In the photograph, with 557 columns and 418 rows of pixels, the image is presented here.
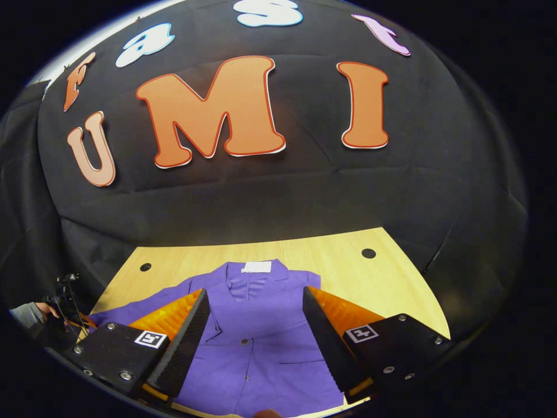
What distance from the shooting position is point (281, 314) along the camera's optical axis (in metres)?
0.40

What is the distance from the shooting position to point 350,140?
0.45m

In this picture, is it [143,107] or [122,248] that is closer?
[143,107]

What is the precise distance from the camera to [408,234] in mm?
734

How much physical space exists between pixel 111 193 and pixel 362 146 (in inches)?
32.89

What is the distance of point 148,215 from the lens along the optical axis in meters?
0.55

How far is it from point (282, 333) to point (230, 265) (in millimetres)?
320

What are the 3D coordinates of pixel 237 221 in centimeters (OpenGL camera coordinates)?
(-13.8, -4.7, -61.5)

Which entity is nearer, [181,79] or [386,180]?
[181,79]

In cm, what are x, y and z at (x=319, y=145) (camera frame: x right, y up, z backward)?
(11.3, 18.7, -45.8)

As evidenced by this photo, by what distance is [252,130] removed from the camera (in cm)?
41.3

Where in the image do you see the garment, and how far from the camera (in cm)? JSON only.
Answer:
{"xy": [259, 342], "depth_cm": 31.8}

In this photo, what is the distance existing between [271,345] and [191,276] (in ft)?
1.24

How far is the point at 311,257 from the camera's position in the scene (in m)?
0.61

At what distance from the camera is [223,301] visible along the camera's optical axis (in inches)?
17.41

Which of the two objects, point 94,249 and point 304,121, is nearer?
point 304,121

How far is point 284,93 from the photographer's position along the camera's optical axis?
0.36 m

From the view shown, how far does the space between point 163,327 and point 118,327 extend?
0.096ft
